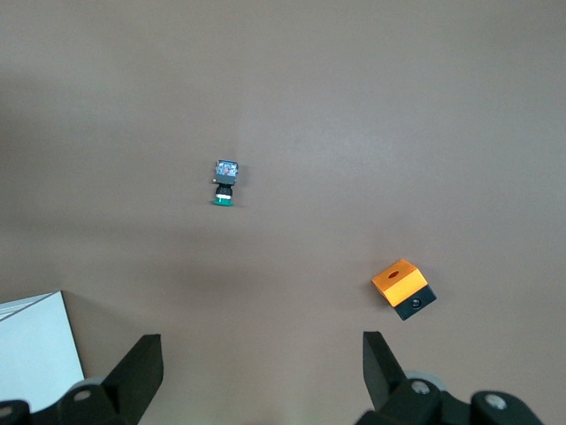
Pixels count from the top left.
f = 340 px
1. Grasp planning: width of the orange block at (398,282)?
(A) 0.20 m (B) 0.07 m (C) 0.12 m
B
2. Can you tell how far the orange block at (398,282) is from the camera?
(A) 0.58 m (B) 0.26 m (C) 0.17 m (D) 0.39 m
A
